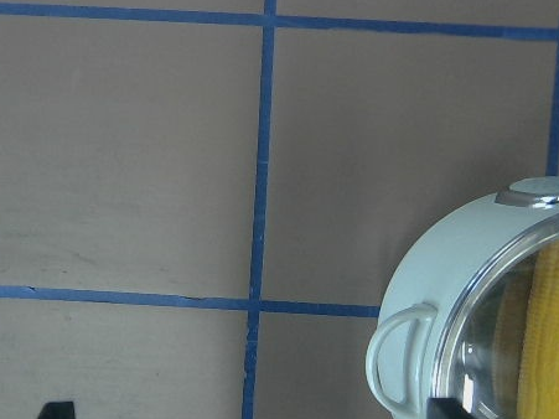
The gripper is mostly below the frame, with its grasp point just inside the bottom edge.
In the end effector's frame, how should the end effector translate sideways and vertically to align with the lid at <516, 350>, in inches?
Move the gripper 9.2 in to the right and 3.3 in down.
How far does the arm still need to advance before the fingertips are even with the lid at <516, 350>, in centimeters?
That'd be 27.8 cm.
